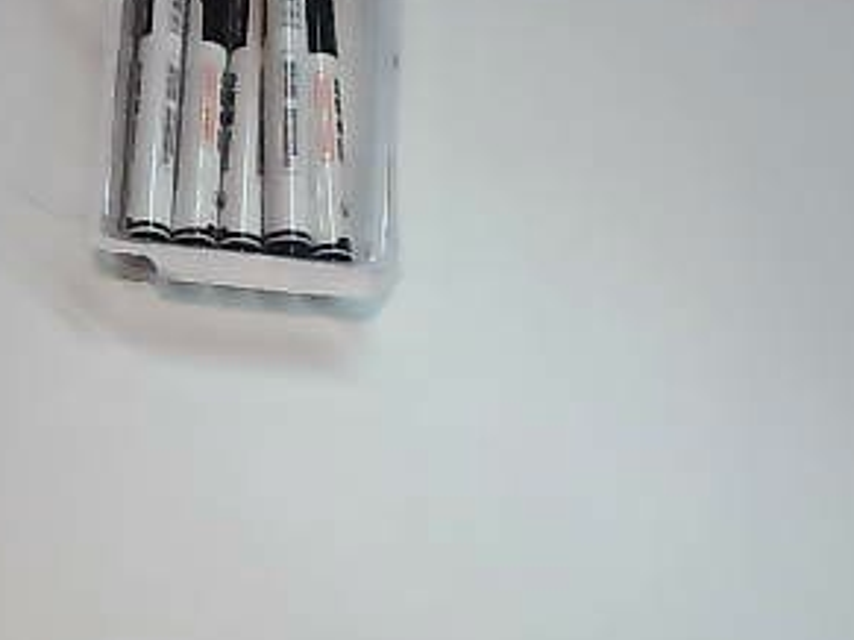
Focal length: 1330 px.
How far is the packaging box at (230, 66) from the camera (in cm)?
48.0
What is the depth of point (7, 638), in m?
0.413
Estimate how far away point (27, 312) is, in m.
0.441
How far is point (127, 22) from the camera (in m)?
0.475
